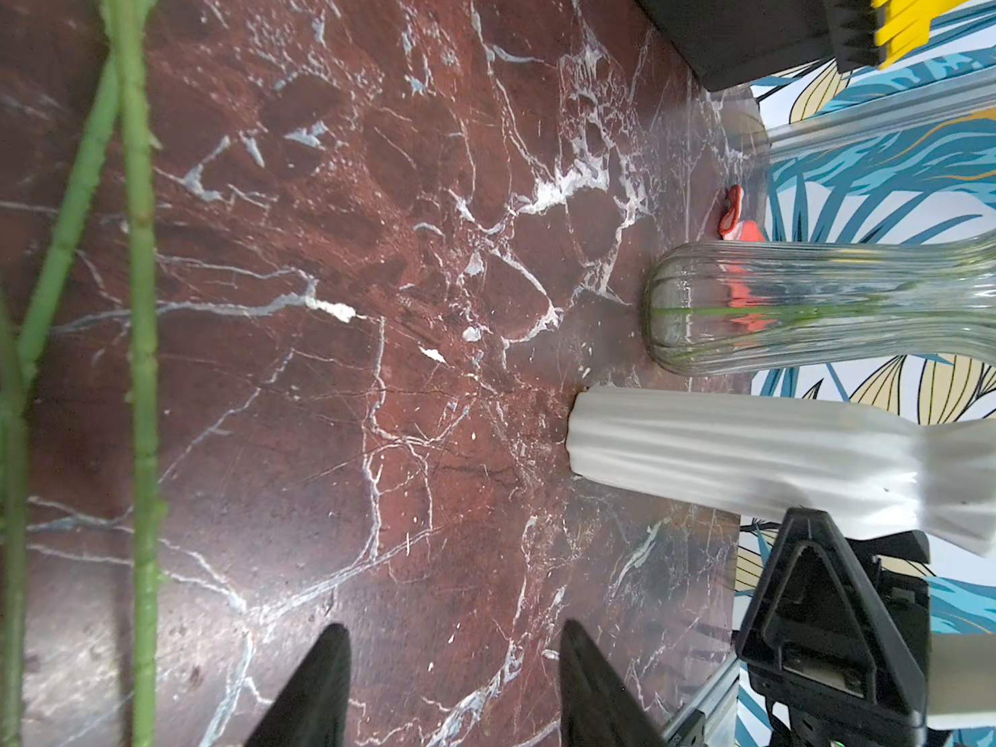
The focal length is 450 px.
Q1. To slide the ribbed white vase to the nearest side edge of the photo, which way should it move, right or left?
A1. right

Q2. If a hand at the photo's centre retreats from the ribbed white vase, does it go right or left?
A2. left

